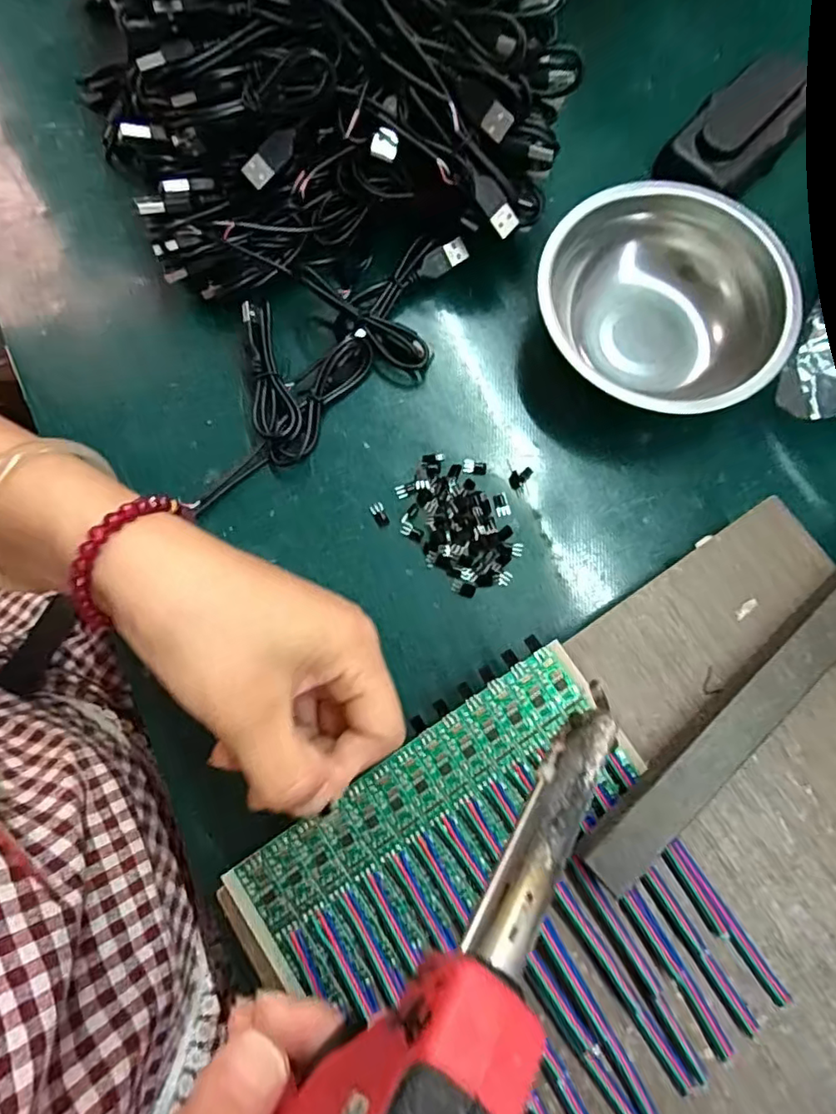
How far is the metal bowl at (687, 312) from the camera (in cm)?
31.2
